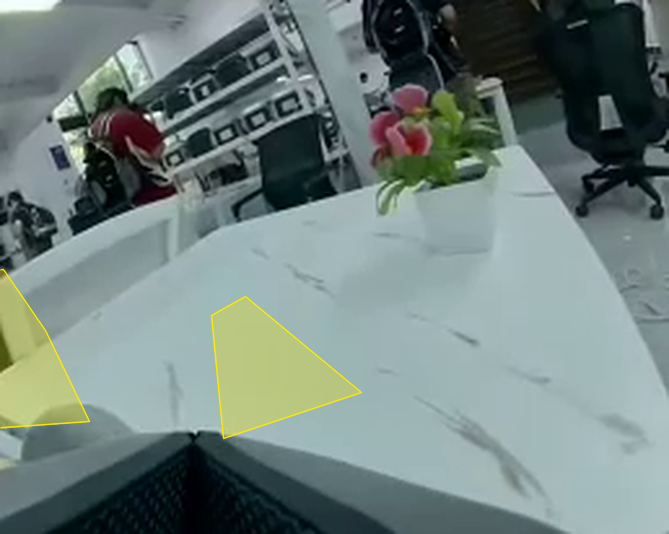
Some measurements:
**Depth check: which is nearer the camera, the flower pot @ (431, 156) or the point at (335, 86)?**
flower pot @ (431, 156)

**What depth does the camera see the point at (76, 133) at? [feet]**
15.0

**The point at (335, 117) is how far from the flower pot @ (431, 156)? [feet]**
10.1

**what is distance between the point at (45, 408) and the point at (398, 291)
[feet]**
1.2

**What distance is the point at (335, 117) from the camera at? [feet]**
10.5

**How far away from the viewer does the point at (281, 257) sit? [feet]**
1.9

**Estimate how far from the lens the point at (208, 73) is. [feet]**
9.8

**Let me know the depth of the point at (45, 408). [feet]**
1.0

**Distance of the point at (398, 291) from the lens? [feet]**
1.2

